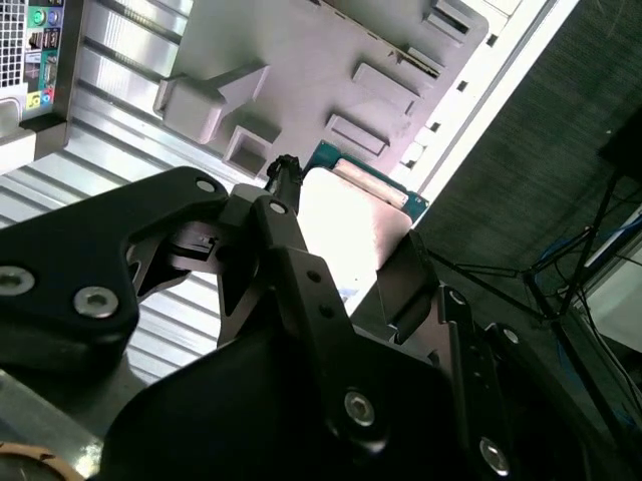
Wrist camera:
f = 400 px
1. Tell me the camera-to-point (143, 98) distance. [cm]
Approximately 37.1 centimetres
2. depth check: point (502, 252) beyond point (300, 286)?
Yes
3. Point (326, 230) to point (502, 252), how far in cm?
Approximately 132.9 centimetres
